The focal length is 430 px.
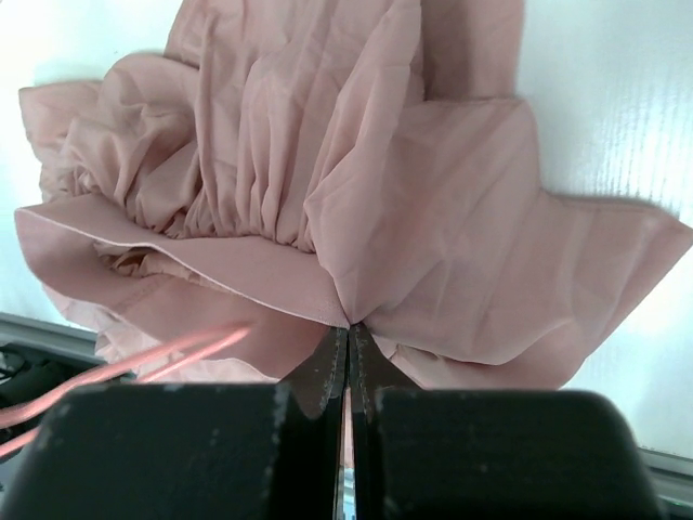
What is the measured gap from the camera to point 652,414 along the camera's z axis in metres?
0.257

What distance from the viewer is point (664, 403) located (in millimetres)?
252

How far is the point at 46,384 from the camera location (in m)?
0.458

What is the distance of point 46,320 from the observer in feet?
1.605

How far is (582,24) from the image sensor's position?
0.173 meters

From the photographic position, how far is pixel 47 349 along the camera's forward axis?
47.1 centimetres
